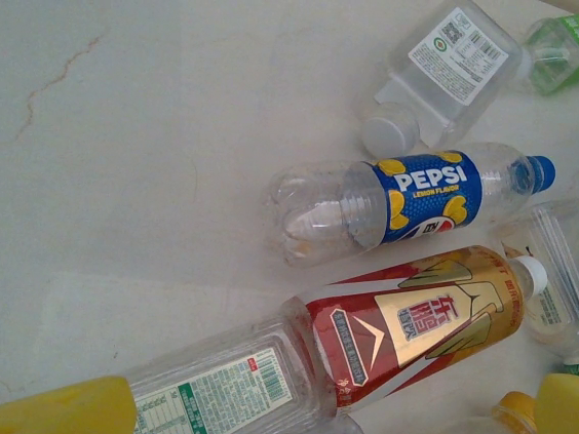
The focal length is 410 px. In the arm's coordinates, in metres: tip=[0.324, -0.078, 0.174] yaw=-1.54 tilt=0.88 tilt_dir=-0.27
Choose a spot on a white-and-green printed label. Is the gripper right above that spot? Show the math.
White-and-green printed label: at (221, 395)
Going straight down, the gripper lands at: (258, 402)
Error right in the image ~ -0.017 m
Error up in the image ~ 0.003 m
Image right, in the arm's axes = (cos(yaw), sin(yaw)) = (cos(-1.54), sin(-1.54)) = (0.031, -1.000)
Image up, in the arm's axes = (-sin(yaw), cos(yaw)) = (1.000, 0.031)
Move = error right * image right + error up * image up = -0.017 * (0.031, -1.000) + 0.003 * (1.000, 0.031) = (0.002, 0.017) m
New position = tip + move = (0.324, -0.078) + (0.002, 0.017) = (0.326, -0.061) m
Length of the move = sqrt(0.002**2 + 0.017**2) = 0.017 m
Lined up (within 0.02 m)? 0.017 < 0.02, so yes
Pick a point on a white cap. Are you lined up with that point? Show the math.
White cap: at (533, 274)
Going straight down, the gripper lands at: (258, 402)
Error right in the image ~ 0.186 m
Error up in the image ~ 0.081 m
Image right, in the arm's axes = (cos(yaw), sin(yaw)) = (cos(-1.54), sin(-1.54)) = (0.031, -1.000)
Image up, in the arm's axes = (-sin(yaw), cos(yaw)) = (1.000, 0.031)
Move = error right * image right + error up * image up = 0.186 * (0.031, -1.000) + 0.081 * (1.000, 0.031) = (0.087, -0.183) m
New position = tip + move = (0.324, -0.078) + (0.087, -0.183) = (0.411, -0.261) m
Length of the move = sqrt(0.087**2 + (-0.183)**2) = 0.203 m
Lined up (within 0.02 m)? 0.203 >= 0.02, so no
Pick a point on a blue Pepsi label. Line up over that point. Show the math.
Blue Pepsi label: at (420, 195)
Going straight down, the gripper lands at: (258, 402)
Error right in the image ~ 0.093 m
Error up in the image ~ 0.120 m
Image right, in the arm's axes = (cos(yaw), sin(yaw)) = (cos(-1.54), sin(-1.54)) = (0.031, -1.000)
Image up, in the arm's axes = (-sin(yaw), cos(yaw)) = (1.000, 0.031)
Move = error right * image right + error up * image up = 0.093 * (0.031, -1.000) + 0.120 * (1.000, 0.031) = (0.123, -0.089) m
New position = tip + move = (0.324, -0.078) + (0.123, -0.089) = (0.447, -0.167) m
Length of the move = sqrt(0.123**2 + (-0.089)**2) = 0.152 m
Lined up before the move (within 0.02 m)? 0.152 >= 0.02, so no
